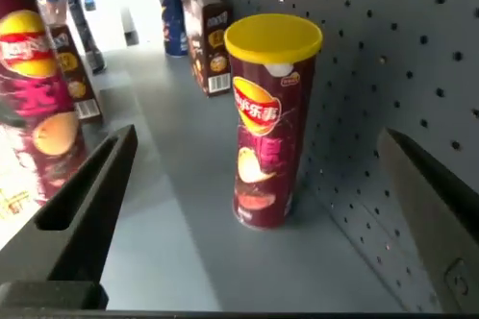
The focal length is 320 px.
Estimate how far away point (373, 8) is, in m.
0.233
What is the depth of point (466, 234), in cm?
7.5
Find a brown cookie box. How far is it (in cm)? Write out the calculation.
Pixel: (88, 110)
Endpoints: (59, 25), (91, 122)
Size in pixels = √((91 - 59)² + (122 - 25)²) = 102 px
Physical size ≈ 14.7 cm
Distance from the camera = focal length × physical size / size in pixels = 320 × 14.7 / 102 = 46.1 cm
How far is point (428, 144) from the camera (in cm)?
21.9
